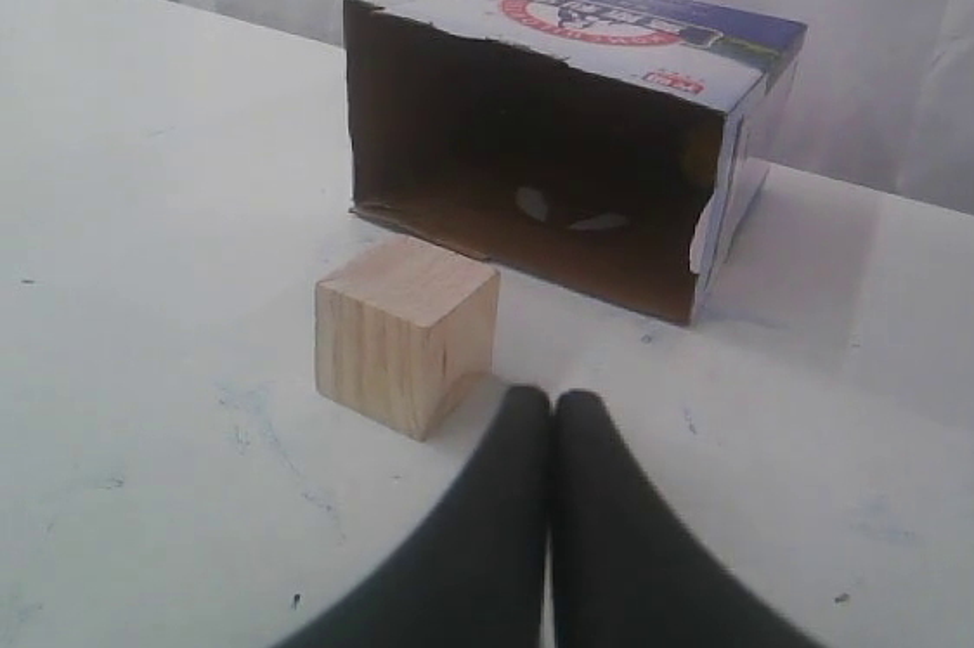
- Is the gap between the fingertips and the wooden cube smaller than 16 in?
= yes
